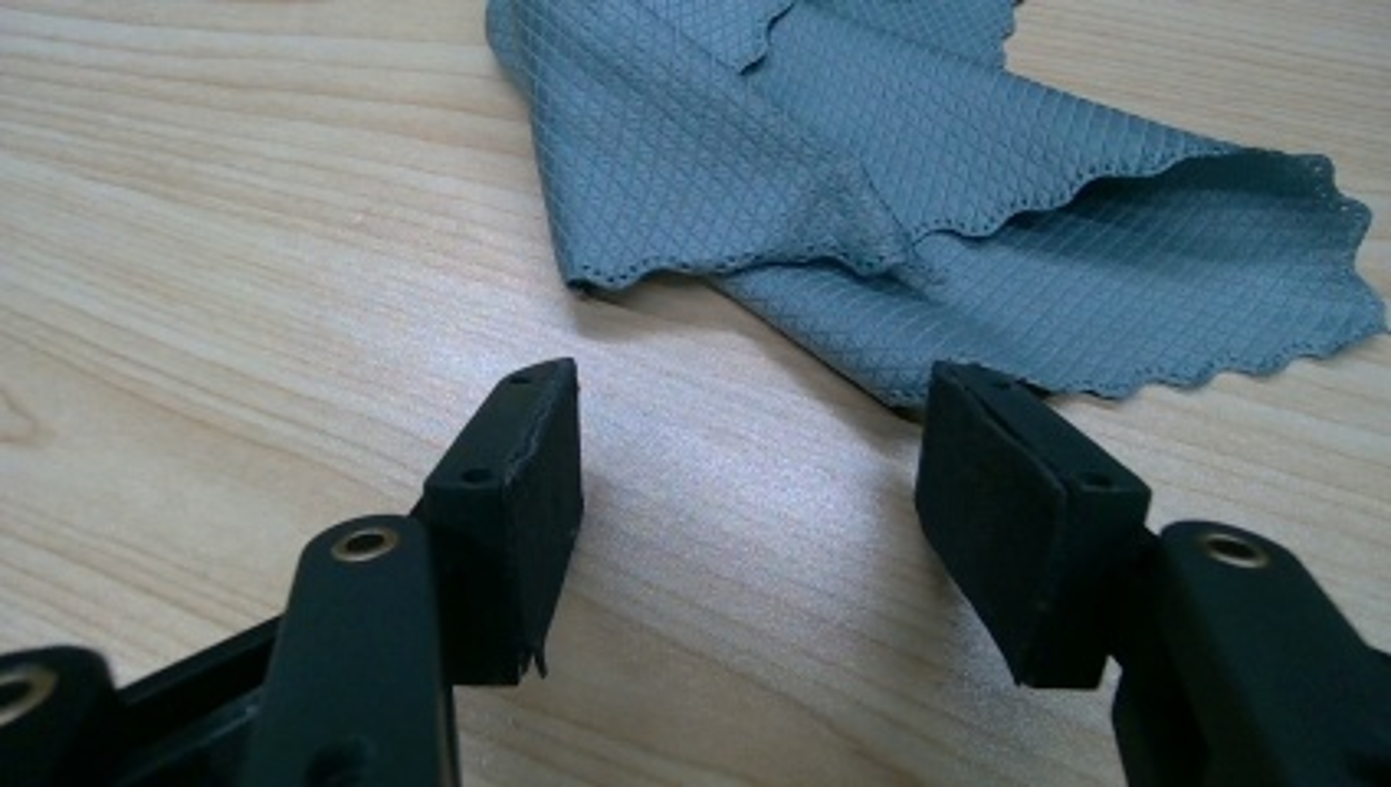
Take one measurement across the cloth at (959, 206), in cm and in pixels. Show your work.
Actual span ≈ 14.7 cm
Edges: (546, 206), (1363, 206)
Span in pixels = 1363 - 546 = 817 px
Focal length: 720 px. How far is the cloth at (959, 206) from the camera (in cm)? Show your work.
Distance from the camera = focal length * actual span / span in pixels = 720 * 14.7 / 817 = 13.0 cm
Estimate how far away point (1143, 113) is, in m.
0.152
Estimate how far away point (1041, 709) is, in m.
0.093
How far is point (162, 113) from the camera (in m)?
0.150
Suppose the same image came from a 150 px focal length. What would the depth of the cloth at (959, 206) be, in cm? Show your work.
Distance from the camera = focal length * actual span / span in pixels = 150 * 14.7 / 817 = 2.7 cm
